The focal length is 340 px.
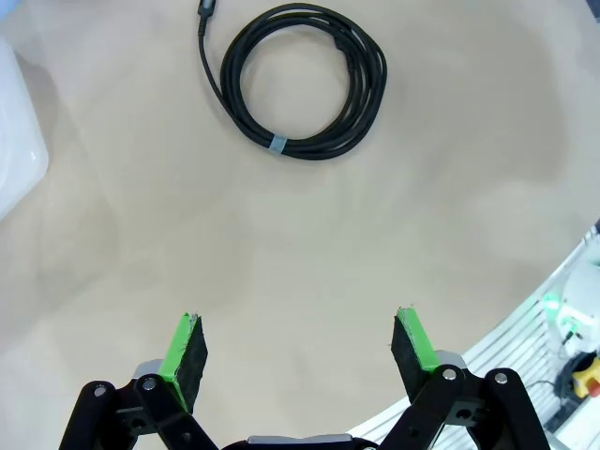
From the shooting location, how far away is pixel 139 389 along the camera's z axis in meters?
0.09

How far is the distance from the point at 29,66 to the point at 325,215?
33.3cm

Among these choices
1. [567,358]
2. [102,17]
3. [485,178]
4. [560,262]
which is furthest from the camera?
[567,358]

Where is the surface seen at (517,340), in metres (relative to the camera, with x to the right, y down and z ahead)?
(0.424, 0.212, 0.539)

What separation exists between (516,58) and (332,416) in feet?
1.53

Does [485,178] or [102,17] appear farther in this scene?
[485,178]

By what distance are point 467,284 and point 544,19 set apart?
0.40 metres

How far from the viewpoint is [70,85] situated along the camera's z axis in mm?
242

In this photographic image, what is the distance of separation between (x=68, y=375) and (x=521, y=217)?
527 millimetres

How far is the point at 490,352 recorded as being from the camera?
0.53 m

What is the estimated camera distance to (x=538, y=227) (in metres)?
0.34

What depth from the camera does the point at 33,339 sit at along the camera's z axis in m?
0.26

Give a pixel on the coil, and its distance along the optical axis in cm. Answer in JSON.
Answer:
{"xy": [302, 80], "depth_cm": 27.9}

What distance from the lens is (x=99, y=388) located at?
8.5cm

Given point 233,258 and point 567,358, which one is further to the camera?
point 567,358

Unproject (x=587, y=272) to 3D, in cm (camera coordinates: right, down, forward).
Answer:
(58.7, 8.3, 50.8)

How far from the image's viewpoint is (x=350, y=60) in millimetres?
279

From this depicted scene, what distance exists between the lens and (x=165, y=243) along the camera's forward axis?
0.28 meters
